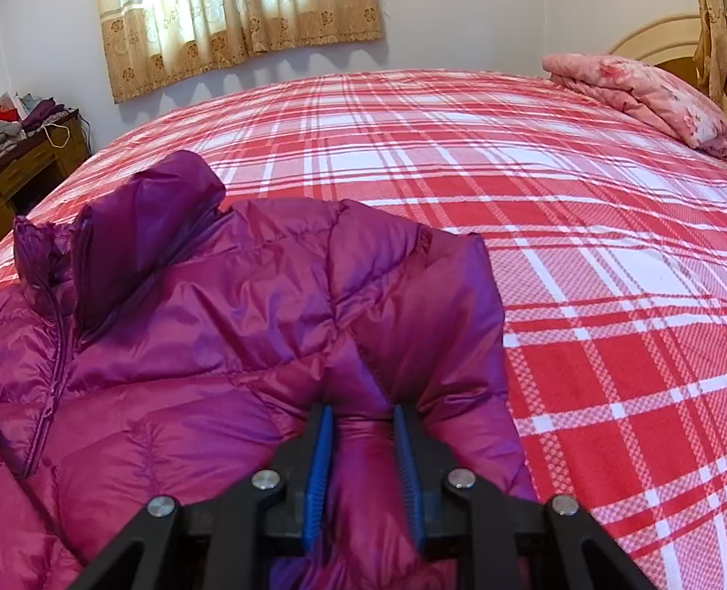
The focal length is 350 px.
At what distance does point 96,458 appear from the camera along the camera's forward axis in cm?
8.6

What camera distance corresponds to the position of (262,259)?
6.08 inches

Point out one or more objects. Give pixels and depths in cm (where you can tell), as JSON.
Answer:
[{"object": "curtained window", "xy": [236, 4]}, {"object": "sleeve", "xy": [457, 337], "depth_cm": 10.6}, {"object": "red-and-white plaid bed", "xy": [621, 310], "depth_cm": 14.3}, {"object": "folded pink quilt", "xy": [644, 94]}, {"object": "zip", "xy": [59, 371], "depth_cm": 12.7}]

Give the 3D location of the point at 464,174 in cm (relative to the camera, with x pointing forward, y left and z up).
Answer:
(25.9, -8.0, 9.8)

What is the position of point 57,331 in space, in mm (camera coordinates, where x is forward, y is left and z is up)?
(142, 178, -16)

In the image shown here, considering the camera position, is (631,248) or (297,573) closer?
(297,573)

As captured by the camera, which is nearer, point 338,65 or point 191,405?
point 191,405

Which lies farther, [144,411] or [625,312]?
[625,312]

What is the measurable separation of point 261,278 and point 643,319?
190mm

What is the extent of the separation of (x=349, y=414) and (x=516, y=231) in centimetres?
15.2

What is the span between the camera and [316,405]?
0.106m

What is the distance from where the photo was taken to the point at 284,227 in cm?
17.1

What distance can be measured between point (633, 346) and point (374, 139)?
0.304m

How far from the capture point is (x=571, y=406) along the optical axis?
0.113 meters

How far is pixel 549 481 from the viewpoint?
0.095 m

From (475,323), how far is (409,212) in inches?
5.13

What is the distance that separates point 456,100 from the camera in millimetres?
495

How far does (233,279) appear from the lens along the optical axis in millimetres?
146
